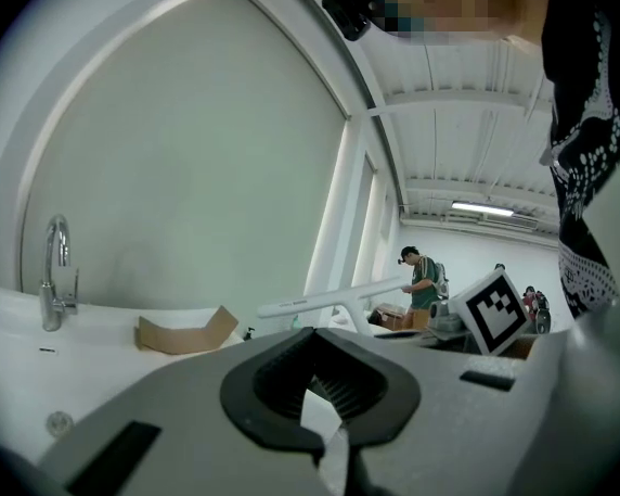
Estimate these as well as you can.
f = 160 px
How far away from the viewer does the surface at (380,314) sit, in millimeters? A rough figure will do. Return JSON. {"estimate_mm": 2401}
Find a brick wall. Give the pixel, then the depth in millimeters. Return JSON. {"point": null, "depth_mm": null}
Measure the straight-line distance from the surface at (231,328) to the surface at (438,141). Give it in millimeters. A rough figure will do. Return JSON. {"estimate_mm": 2491}
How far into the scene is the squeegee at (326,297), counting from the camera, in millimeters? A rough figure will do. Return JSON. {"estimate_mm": 211}
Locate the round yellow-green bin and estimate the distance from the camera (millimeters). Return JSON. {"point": null, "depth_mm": null}
